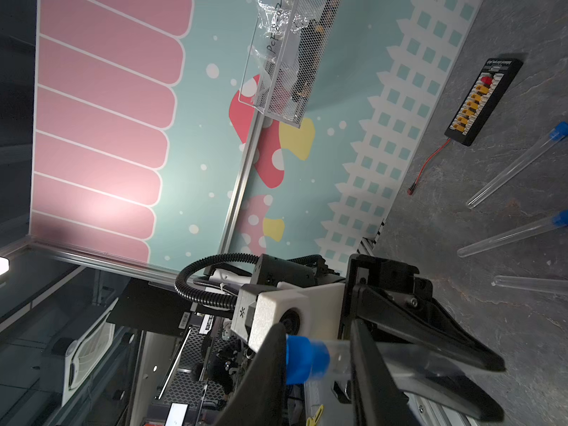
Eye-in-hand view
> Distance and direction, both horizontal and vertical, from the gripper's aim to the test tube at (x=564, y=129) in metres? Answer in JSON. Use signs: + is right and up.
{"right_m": 0.311, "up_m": 0.035}
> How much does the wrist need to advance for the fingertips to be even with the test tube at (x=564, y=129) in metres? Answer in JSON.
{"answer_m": 0.250}
